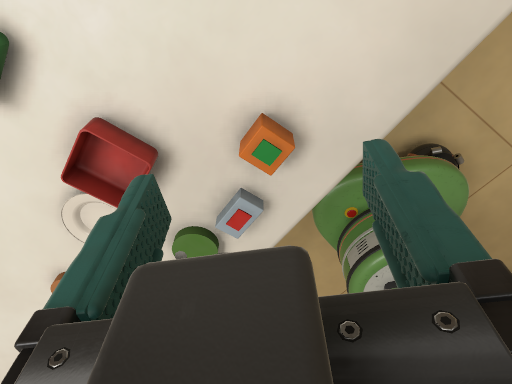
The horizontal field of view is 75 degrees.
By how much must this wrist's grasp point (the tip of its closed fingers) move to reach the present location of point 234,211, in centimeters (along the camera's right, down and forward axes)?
(-3.5, 3.5, 36.4)

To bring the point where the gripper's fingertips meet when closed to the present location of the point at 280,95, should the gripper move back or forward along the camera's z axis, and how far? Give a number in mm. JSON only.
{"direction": "forward", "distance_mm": 287}

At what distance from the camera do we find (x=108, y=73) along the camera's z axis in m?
0.431

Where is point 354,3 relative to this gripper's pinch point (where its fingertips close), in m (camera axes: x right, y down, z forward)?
(0.111, -0.212, 0.225)

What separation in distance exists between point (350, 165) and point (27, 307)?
72.2 centimetres

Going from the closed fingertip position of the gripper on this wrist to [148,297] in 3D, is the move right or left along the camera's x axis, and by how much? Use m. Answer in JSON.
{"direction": "left", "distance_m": 0.018}

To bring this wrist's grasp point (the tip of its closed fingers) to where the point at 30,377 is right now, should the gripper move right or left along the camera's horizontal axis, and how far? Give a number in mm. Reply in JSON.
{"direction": "left", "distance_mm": 48}

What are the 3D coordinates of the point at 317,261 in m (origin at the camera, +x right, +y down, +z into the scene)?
(0.313, 0.354, 1.704)

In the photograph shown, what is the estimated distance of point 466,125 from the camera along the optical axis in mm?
1275

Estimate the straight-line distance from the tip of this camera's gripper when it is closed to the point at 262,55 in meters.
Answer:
0.307

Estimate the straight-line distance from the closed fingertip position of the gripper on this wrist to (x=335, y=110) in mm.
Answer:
334

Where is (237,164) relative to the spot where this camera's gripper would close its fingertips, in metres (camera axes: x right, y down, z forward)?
(-0.030, -0.037, 0.348)

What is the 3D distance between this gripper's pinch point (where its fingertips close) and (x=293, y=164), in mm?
353

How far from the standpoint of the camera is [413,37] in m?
0.403

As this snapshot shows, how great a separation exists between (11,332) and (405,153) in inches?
54.47

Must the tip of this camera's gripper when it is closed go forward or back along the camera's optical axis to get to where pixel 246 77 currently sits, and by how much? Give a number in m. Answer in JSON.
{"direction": "forward", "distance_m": 0.274}

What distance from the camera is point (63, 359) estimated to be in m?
0.070

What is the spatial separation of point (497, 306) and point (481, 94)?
4.642 ft

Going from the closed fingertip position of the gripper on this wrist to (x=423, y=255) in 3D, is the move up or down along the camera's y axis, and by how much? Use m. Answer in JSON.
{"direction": "down", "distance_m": 0.021}

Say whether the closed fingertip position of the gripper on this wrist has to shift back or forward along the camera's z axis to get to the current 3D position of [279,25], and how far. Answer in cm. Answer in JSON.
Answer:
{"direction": "forward", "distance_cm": 23.9}
